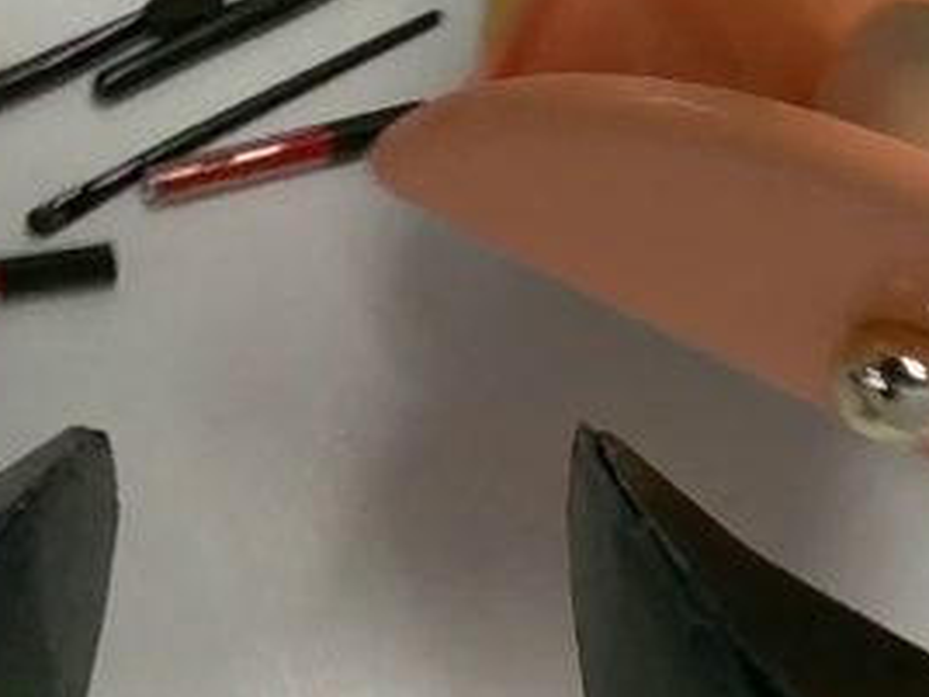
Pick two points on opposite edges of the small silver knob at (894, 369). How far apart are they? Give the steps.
Physical span ≈ 2.2 cm
Edge pixels: (894, 327), (894, 445)
Span in the image = 445 - 327 = 118 px
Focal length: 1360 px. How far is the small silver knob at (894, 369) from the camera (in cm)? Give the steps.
Distance from the camera = focal length * physical span / span in the image = 1360 * 2.2 / 118 = 25.4 cm
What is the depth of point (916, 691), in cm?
8.0
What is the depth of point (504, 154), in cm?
25.6
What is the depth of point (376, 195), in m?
0.482
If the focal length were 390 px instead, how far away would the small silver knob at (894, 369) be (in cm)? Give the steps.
Distance from the camera = focal length * physical span / span in the image = 390 * 2.2 / 118 = 7.3 cm
